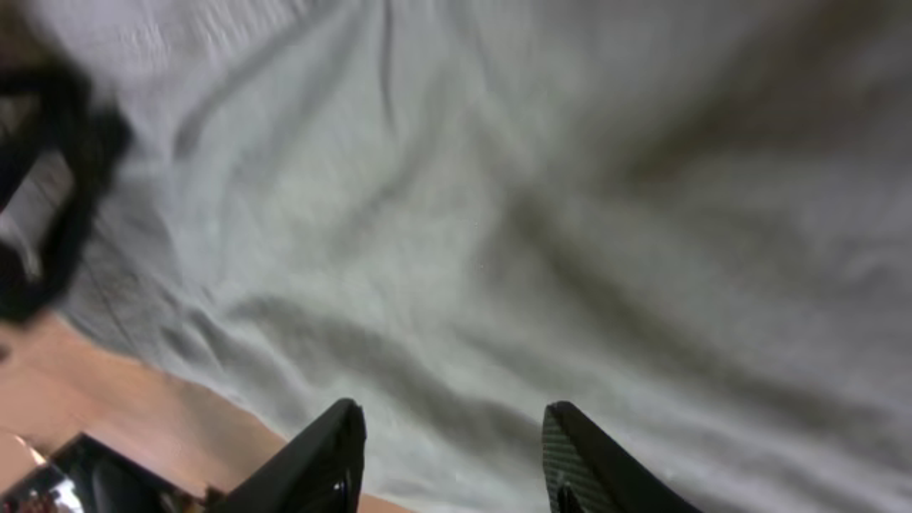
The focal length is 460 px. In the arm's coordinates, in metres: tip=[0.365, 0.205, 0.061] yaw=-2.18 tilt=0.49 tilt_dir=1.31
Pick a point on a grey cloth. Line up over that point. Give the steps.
Grey cloth: at (479, 208)
Where the gripper would land: (552, 255)
Gap right in the image ≈ -0.026 m
Gap up in the image ≈ 0.010 m
Image right, in the arm's axes = (cos(yaw), sin(yaw)) = (cos(-2.18), sin(-2.18)) = (-0.572, -0.820)
Image up, in the arm's axes = (-sin(yaw), cos(yaw)) = (0.820, -0.572)
Move = gap right * image right + gap up * image up = -0.026 * (-0.572, -0.820) + 0.010 * (0.820, -0.572) = (0.023, 0.016) m
New position = tip + move = (0.365, 0.205) + (0.023, 0.016) = (0.388, 0.221) m
Length of the move = sqrt(0.023^2 + 0.016^2) = 0.028 m
Lined up already (within 0.02 m)? 0.028 >= 0.02, so no
